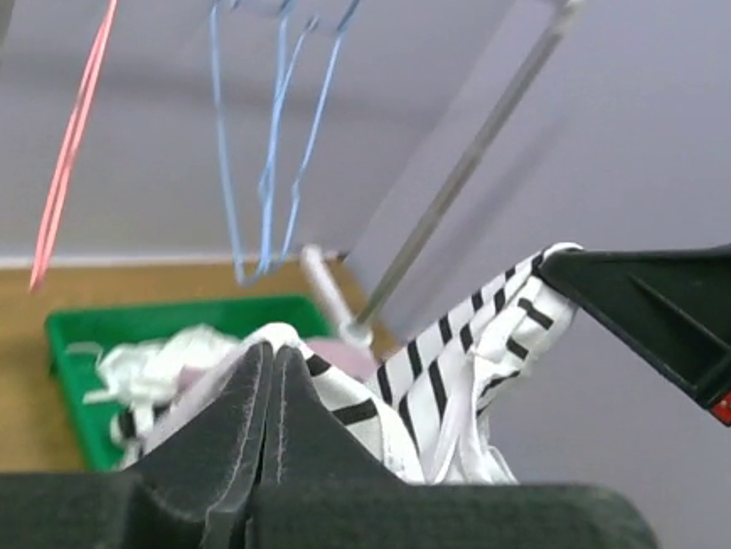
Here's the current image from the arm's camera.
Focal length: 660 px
the spot at column 553, row 411 depth estimate (centimeters)	93
estimated depth of the spot at column 21, row 186 (centimeters)	72
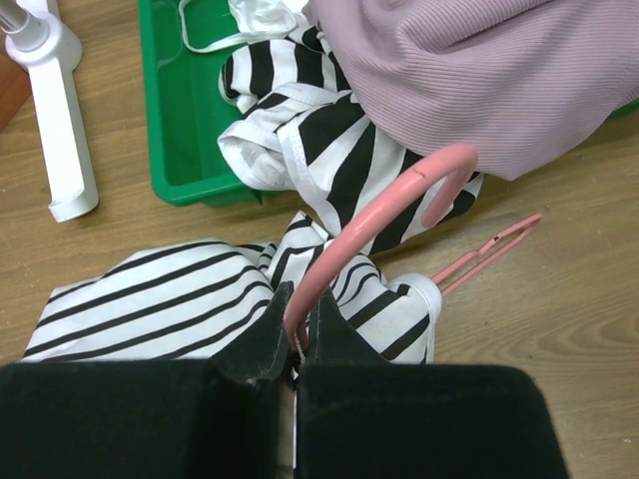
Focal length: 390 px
the spot at column 583, row 369 depth estimate (centimeters)	26
estimated depth of the spot at column 447, row 267 (centimeters)	29
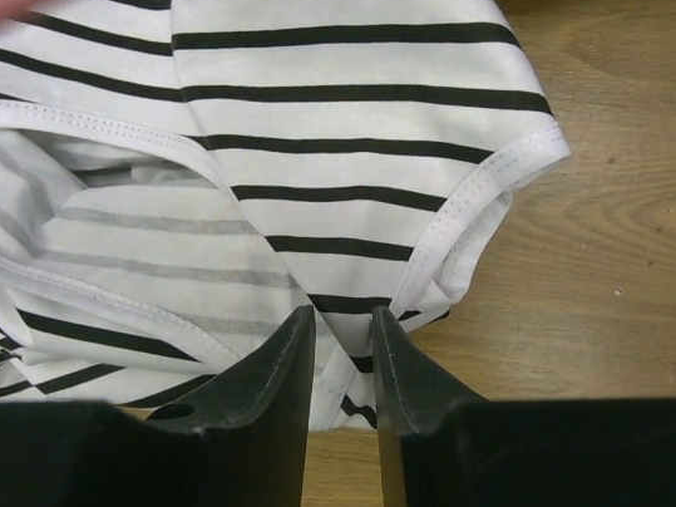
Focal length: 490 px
the spot at column 511, row 200 depth estimate (centimeters)	16
estimated depth of the spot at column 31, row 365 (centimeters)	20
